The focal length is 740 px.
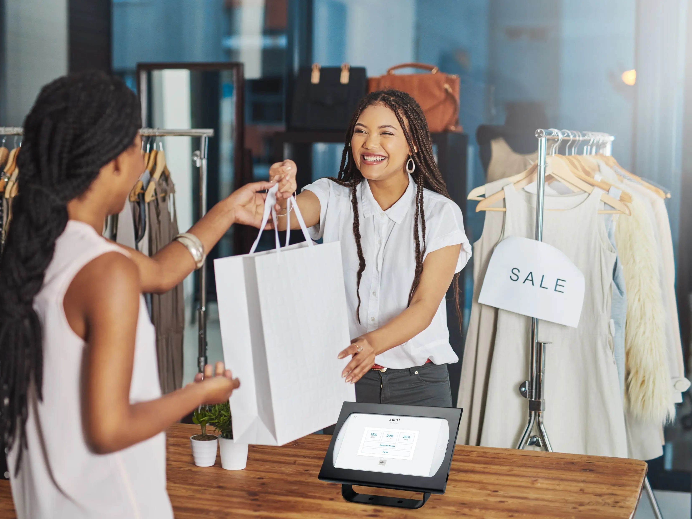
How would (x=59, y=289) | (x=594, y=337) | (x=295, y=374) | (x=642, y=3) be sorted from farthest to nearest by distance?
(x=642, y=3) → (x=594, y=337) → (x=295, y=374) → (x=59, y=289)

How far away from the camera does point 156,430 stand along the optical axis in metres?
1.01

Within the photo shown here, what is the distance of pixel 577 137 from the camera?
279 centimetres

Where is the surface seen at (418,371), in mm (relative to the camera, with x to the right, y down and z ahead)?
(211, 326, 2142)

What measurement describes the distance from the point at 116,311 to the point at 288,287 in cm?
52

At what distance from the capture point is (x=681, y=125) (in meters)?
3.38

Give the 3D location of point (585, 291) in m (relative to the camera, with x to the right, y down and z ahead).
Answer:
(0.85, 0.11, 2.61)

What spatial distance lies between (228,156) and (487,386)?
70.7 inches

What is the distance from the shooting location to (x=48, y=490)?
1020 millimetres

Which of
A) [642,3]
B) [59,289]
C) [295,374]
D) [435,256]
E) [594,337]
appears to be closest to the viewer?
[59,289]

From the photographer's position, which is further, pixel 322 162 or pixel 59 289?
pixel 322 162

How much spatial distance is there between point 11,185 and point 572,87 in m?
2.56

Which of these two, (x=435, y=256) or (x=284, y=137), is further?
(x=284, y=137)

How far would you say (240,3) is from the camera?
378cm

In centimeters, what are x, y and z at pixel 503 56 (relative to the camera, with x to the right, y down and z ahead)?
(75, -97, 350)

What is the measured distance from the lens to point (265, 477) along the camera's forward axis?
1.62 meters

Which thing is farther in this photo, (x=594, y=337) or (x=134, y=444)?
(x=594, y=337)

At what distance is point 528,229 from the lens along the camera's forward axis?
267 centimetres

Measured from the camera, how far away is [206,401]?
1124 millimetres

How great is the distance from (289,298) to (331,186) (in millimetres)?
810

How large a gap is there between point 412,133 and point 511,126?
1567 millimetres

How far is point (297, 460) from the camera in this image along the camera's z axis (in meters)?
1.73

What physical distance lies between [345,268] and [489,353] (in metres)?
0.89
